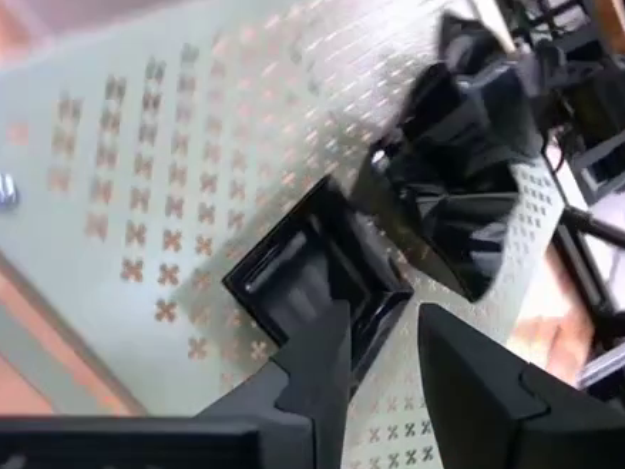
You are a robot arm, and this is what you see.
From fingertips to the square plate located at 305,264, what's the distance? Approx. 6.3 cm.
